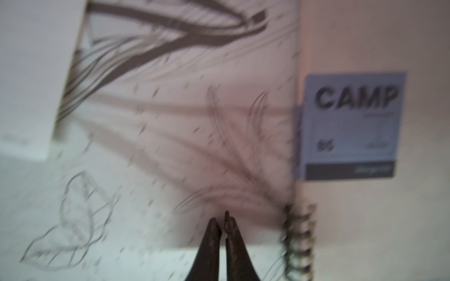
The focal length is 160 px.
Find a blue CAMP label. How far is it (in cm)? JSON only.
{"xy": [347, 141], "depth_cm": 9.4}
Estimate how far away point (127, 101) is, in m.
0.088
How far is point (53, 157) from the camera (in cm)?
9.0
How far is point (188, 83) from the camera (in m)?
0.088
